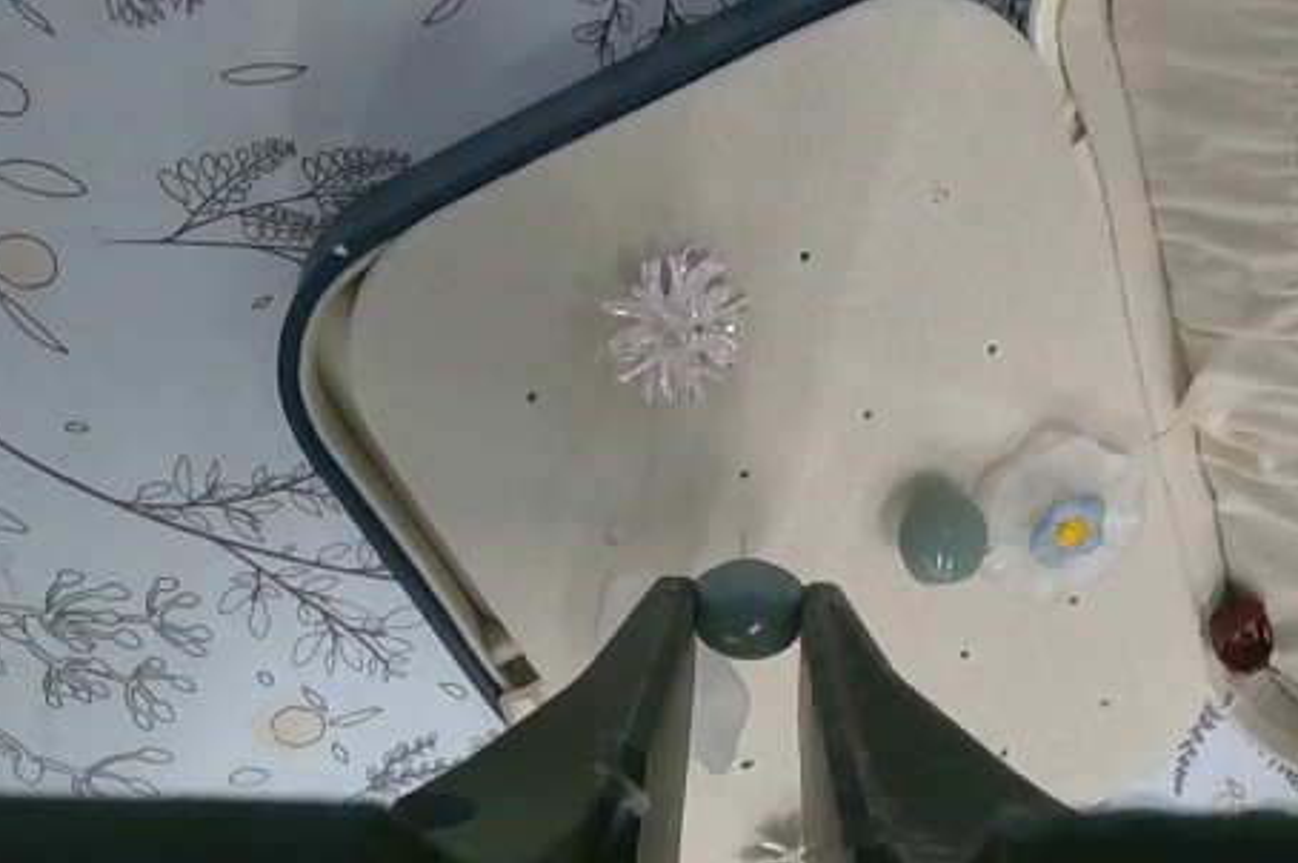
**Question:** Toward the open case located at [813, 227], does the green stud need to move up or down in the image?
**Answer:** Up

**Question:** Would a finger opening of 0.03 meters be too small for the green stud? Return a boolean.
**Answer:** False

